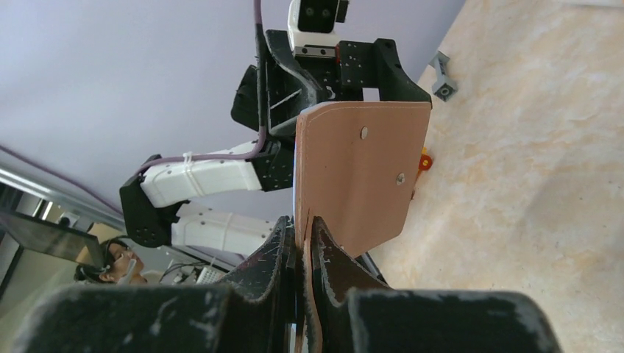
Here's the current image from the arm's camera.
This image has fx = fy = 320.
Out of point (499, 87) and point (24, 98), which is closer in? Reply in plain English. Of point (24, 98) and point (499, 87), the one nearer the lens is point (499, 87).
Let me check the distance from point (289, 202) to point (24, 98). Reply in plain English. distance from point (289, 202) to point (24, 98) is roughly 25.7 in
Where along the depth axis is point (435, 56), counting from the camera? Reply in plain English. The camera is separated from point (435, 56) by 26.3 in.
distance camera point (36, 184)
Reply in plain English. The camera sees point (36, 184) at a depth of 29.4 in.
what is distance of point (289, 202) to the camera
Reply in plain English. From where the picture was taken, point (289, 202) is about 33.9 in away.
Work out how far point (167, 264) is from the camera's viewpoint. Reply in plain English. Point (167, 264) lies at roughly 32.7 in from the camera.
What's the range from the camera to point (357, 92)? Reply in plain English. Point (357, 92) has a depth from the camera of 12.9 in.
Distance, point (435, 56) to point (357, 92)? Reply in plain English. A string stretched from point (435, 56) to point (357, 92) would measure 17.1 in.
